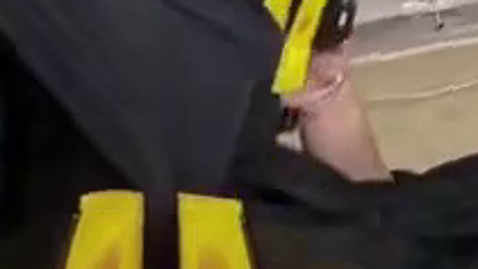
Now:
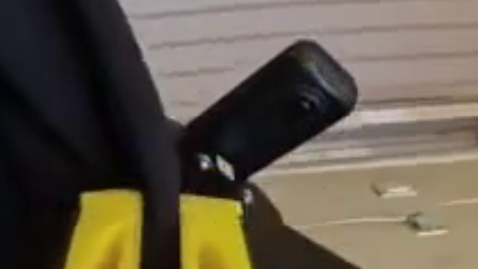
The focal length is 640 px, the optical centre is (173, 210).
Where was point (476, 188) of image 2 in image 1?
out of view
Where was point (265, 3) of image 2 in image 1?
out of view
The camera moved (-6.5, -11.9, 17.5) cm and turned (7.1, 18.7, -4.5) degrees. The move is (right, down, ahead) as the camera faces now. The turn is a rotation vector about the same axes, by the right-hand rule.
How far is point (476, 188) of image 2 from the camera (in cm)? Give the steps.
Match in image 1: out of view, so can't triangulate
Estimated depth ≈ 171.0 cm
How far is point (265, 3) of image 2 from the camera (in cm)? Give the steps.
Match in image 1: out of view, so can't triangulate
Estimated depth ≈ 268.2 cm
